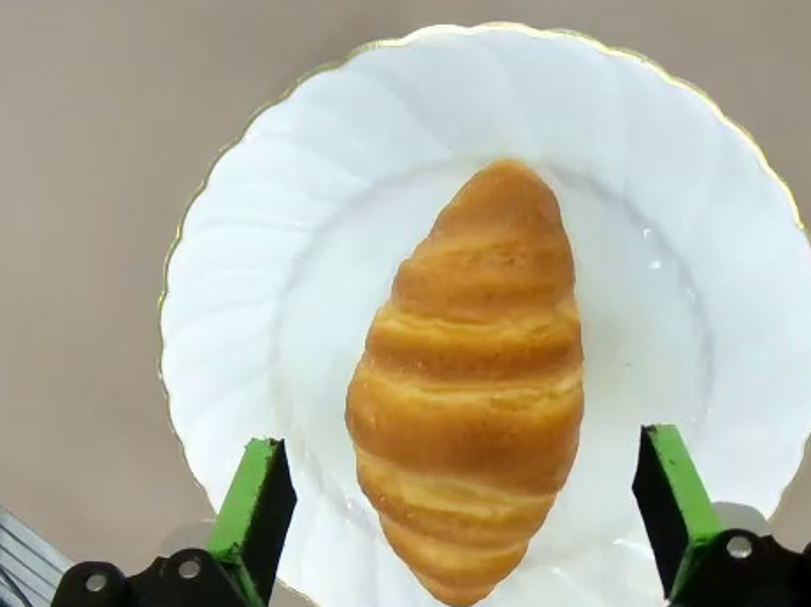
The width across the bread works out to 0.07 metres.
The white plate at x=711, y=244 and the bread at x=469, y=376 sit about 0.08 metres from each other.
